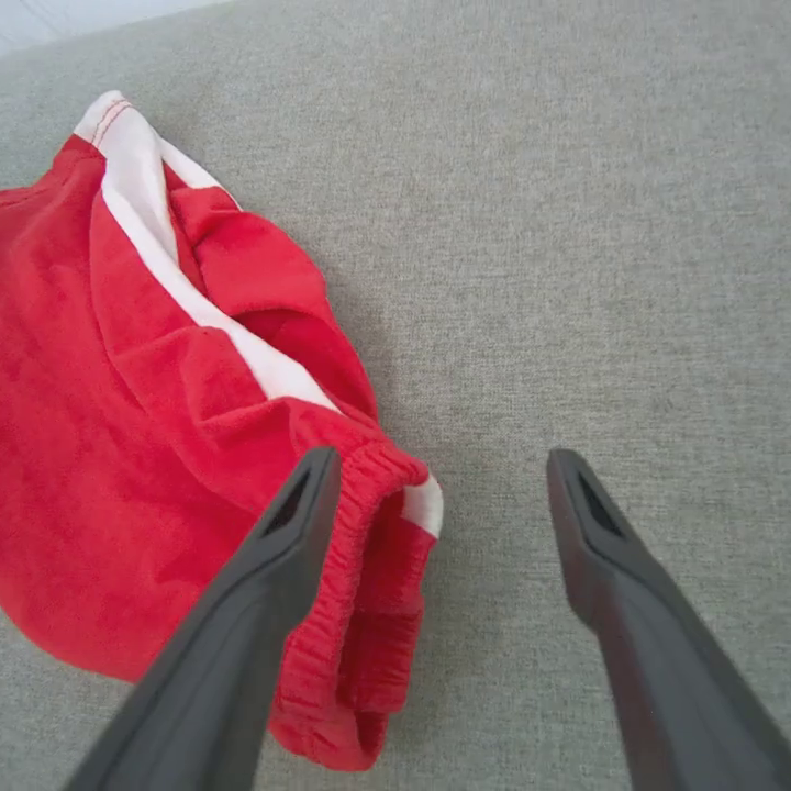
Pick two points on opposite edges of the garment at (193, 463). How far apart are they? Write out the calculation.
True size ≈ 15.7 cm
Edges: (39, 646), (329, 303)
Size in pixels = √((329 - 39)² + (646 - 303)²) = 449 px
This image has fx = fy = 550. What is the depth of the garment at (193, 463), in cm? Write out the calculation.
Depth = focal length · true size / size in pixels = 550 · 15.7 / 449 = 19.2 cm
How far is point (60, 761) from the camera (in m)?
0.195
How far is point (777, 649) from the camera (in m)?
0.161
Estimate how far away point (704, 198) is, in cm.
21.4
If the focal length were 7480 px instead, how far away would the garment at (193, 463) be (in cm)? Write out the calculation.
Depth = focal length · true size / size in pixels = 7480 · 15.7 / 449 = 261.6 cm
